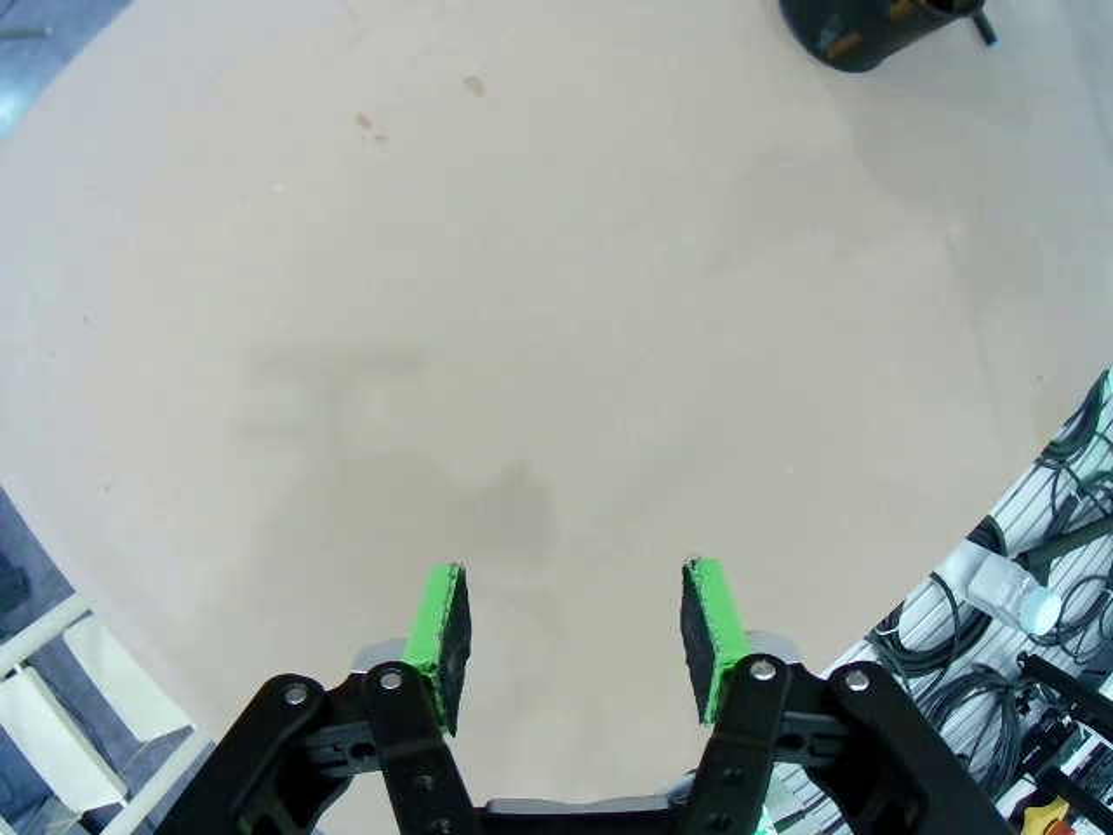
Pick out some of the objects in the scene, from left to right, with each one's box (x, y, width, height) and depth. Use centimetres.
- coiled black cable: [866, 517, 141, 172], 54.1 cm
- coiled black cable: [922, 665, 108, 135], 57.4 cm
- clear plastic bottle: [937, 541, 126, 96], 45.7 cm
- coiled black cable: [1038, 371, 70, 95], 52.9 cm
- coiled black cable: [1043, 464, 70, 77], 54.3 cm

